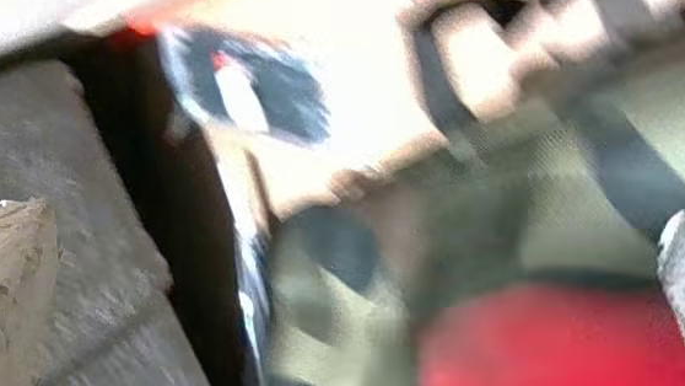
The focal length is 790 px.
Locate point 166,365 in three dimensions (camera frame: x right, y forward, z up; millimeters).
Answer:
(-173, 752, -169)

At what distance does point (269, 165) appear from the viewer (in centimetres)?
70.8

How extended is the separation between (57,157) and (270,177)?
0.185 m

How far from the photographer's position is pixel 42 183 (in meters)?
0.655

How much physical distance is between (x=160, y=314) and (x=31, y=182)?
0.181 metres

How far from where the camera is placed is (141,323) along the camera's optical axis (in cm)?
73.9

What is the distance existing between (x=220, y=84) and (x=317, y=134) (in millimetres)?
106

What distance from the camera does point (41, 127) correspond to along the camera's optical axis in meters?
0.661

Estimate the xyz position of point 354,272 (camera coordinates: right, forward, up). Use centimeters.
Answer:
(0.5, 35.3, -3.6)

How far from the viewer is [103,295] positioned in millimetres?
688

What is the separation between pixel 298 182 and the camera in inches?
27.04

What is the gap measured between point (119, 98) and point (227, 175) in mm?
144

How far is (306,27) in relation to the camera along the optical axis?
1.941 ft

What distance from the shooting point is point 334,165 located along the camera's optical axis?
63.7 centimetres

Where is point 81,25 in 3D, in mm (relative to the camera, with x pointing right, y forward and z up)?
(-233, 709, 148)

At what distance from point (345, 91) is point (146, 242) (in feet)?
0.824

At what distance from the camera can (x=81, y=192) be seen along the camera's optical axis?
0.679 meters
